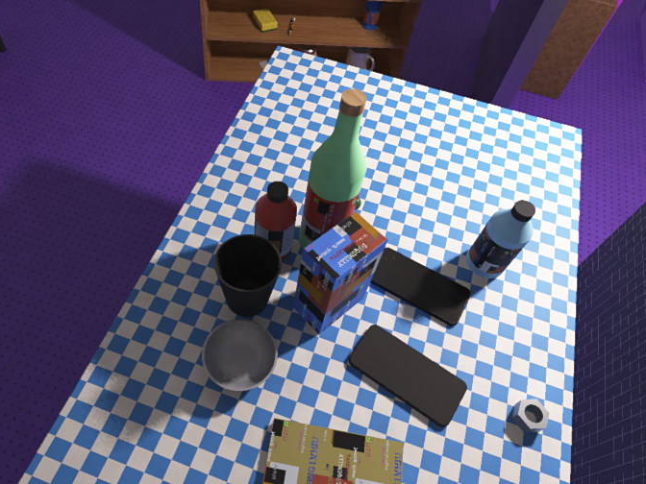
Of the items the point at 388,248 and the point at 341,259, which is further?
the point at 388,248

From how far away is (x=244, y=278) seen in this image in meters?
0.794

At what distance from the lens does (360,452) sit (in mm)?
674

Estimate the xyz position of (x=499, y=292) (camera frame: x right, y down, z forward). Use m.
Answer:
(0.279, 0.080, 0.850)

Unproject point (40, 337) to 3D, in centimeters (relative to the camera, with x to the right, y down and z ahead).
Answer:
(-74.6, 25.4, 131.9)

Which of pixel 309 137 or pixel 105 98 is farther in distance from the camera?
pixel 105 98

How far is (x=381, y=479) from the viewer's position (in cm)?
65.9

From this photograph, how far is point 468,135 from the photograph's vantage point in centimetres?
104.4

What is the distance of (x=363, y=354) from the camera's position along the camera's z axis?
0.750 meters

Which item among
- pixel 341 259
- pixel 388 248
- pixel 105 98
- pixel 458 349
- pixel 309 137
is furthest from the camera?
pixel 105 98

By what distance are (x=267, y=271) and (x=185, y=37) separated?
5.421ft

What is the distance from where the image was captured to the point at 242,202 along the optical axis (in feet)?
2.898

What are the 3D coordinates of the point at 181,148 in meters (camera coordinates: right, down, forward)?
(-0.486, -0.322, 1.745)

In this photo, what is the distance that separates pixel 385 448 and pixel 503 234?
34.6cm

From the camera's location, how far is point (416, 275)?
32.97 inches

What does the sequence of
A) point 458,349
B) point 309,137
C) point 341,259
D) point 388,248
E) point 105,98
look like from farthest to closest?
point 105,98
point 309,137
point 388,248
point 458,349
point 341,259

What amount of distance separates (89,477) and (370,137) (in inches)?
28.82

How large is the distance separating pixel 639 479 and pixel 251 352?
703 mm

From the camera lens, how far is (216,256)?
0.695 meters

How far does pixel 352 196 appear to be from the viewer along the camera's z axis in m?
0.719

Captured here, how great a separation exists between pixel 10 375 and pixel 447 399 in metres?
1.103

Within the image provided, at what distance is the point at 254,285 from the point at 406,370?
255mm
